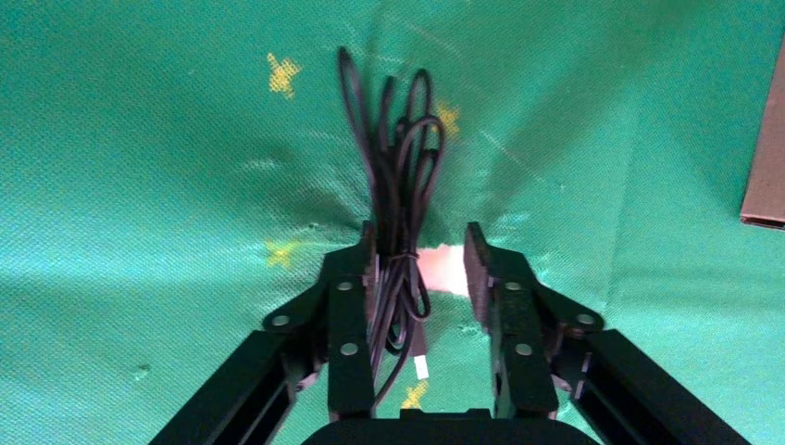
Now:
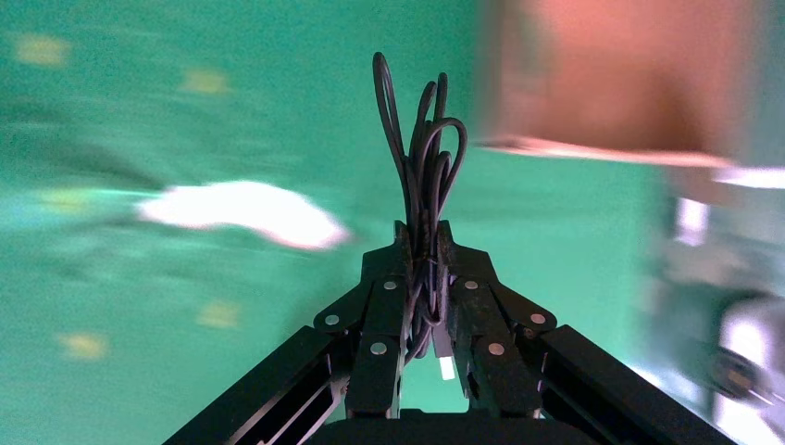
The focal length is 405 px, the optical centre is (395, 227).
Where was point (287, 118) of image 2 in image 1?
[533, 170]
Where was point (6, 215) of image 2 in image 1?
[223, 266]
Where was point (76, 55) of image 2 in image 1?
[321, 82]
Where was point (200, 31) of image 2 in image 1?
[457, 59]
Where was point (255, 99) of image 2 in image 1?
[502, 146]
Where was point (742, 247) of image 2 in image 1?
out of view
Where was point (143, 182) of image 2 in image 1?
hidden
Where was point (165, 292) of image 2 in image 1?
hidden
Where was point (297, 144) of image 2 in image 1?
[539, 203]
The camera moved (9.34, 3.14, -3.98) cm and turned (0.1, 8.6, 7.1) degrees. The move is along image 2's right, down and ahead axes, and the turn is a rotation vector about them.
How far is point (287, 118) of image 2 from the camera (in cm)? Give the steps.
Match in image 1: (533, 170)
Lens distortion: small
Without the rotation = (533, 170) rotated by (-0.1, -8.6, -7.1) degrees = (460, 160)
Shift in x = 460 - 287 = 173 px
Pixels from centre = 460 - 395 = 65 px
Depth = (focal length · move right - pixels from centre · move ahead) / shift = (405 · 9.34 - 65 · (-3.98)) / 173 = (3782.7 - (-258.7)) / 173 = 4041.4 / 173 = 23.4 cm
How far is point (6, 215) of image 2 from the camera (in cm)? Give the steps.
Match in image 1: (223, 266)
Lens distortion: small
Without the rotation = (223, 266) rotated by (-0.1, -8.6, -7.1) degrees = (153, 296)
Shift in x = 153 - 6 = 147 px
Pixels from centre = 153 - 395 = -242 px
Depth = (focal length · move right - pixels from centre · move ahead) / shift = (405 · 9.34 - (-242) · (-3.98)) / 147 = (3782.7 - 963.16) / 147 = 2819.54 / 147 = 19.2 cm
